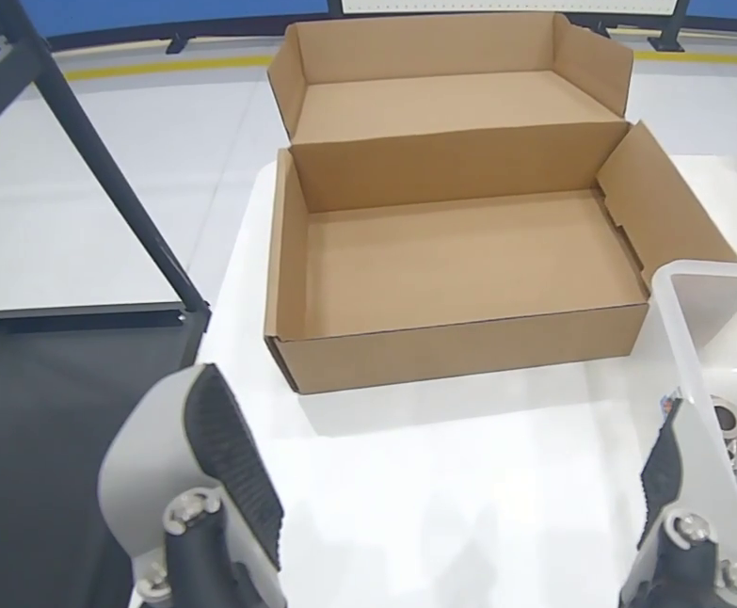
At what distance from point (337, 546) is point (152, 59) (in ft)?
8.079

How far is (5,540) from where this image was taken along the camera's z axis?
17.78 inches

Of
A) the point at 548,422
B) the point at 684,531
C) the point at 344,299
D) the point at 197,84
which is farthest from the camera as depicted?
the point at 197,84

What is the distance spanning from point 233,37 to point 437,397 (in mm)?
2264

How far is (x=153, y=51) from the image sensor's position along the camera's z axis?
2248mm

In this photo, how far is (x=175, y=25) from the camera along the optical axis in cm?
207.4

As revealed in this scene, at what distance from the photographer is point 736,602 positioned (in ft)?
0.205

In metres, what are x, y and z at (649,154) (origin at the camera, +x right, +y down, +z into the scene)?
(0.239, -0.129, 0.379)

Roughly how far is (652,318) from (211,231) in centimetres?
134.9

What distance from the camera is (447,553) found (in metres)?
0.244

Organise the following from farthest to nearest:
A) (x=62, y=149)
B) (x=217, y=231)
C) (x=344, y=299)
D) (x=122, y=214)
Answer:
(x=62, y=149) → (x=217, y=231) → (x=122, y=214) → (x=344, y=299)

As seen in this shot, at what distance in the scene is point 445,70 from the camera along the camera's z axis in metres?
0.568

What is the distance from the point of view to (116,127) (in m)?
1.862

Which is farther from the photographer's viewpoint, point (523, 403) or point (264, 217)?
point (264, 217)

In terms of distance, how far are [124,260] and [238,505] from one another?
56.85 inches

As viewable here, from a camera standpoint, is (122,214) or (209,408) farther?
(122,214)

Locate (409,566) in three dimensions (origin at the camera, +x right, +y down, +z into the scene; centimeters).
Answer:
(2.3, 15.3, 24.2)

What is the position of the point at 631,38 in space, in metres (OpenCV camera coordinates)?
(1.088, -1.115, 1.899)

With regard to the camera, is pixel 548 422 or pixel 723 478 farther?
pixel 548 422

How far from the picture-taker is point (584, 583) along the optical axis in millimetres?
223

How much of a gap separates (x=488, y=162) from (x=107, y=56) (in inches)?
95.35

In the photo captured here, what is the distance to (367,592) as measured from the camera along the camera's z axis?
0.235 metres

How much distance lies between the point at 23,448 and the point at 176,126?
1.555 m
